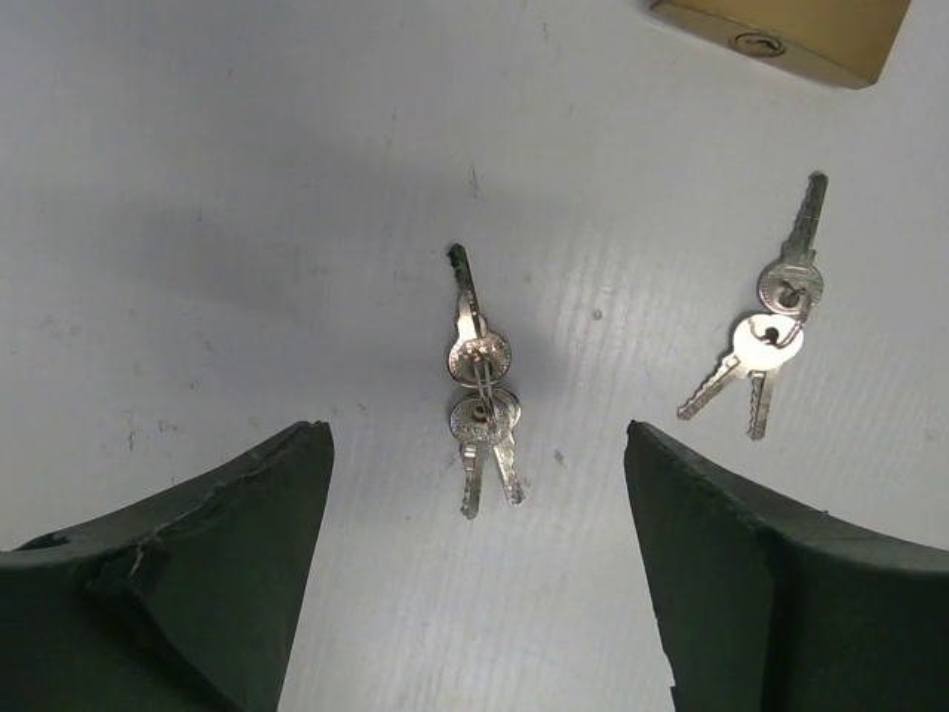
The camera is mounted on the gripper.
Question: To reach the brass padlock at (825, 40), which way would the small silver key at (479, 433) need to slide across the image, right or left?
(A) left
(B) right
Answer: B

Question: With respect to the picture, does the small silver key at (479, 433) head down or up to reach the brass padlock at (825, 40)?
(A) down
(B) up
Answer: B

